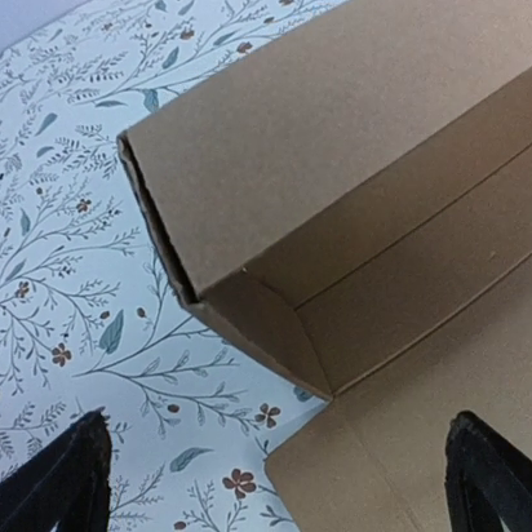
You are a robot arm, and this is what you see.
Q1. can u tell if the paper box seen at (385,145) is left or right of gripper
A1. right

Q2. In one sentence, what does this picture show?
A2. It shows a close view of an open brown cardboard box on a floral-patterned surface, with two dark gripper tips at the lower edges.

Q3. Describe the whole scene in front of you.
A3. An open brown cardboard box with its flap folded out fills much of the right side of the view. It rests on a pale surface printed with leafy sprigs and small reddish-brown flowers. The dark tips of your gripper show at the lower left and lower right edges.

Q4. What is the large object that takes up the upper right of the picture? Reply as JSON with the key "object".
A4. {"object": "open cardboard box"}

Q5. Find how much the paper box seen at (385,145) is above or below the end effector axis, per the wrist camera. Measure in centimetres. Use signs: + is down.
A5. -6.1

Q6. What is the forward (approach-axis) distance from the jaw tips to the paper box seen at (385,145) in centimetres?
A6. 3.1

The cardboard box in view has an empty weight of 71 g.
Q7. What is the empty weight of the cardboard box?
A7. 71 g

